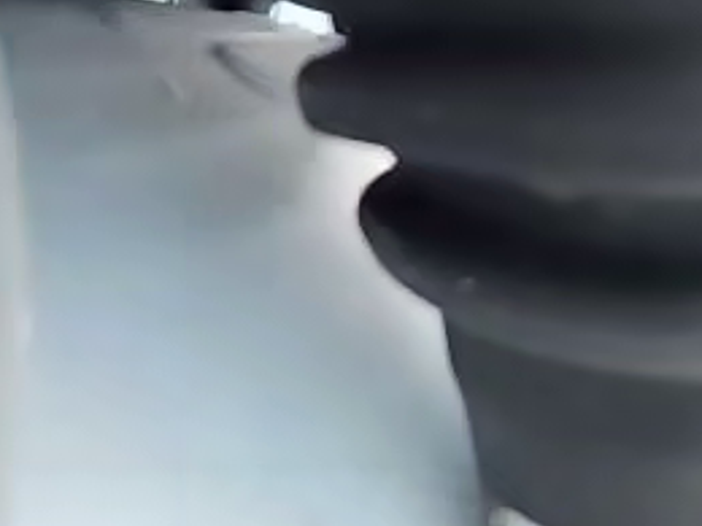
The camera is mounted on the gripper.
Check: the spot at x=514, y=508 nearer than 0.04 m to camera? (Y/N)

N

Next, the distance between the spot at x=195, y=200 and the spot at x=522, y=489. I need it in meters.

0.04 m

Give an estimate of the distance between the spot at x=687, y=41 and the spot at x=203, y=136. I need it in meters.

0.04 m

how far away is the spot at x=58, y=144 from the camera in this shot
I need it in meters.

0.07 m

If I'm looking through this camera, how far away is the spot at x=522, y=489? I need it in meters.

0.07 m

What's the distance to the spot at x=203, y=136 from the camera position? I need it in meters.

0.07 m

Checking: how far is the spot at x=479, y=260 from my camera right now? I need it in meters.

0.06 m

